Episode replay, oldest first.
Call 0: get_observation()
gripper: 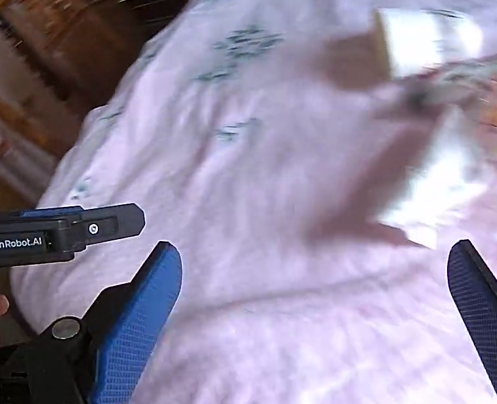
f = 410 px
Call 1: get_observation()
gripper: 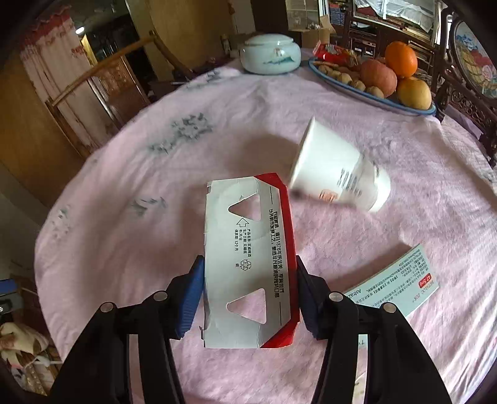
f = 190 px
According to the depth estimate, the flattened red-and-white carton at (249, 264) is 110 millimetres from the camera.
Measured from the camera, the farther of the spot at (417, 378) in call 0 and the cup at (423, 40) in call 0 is the cup at (423, 40) in call 0.
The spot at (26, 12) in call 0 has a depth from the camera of 756 millimetres.
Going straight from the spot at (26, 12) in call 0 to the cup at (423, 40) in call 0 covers 864 millimetres.
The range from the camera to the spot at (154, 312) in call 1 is 63 millimetres.
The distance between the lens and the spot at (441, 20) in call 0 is 286 millimetres.
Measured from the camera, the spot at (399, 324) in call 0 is 232 millimetres away.
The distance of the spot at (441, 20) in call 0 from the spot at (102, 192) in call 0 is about 377 millimetres.
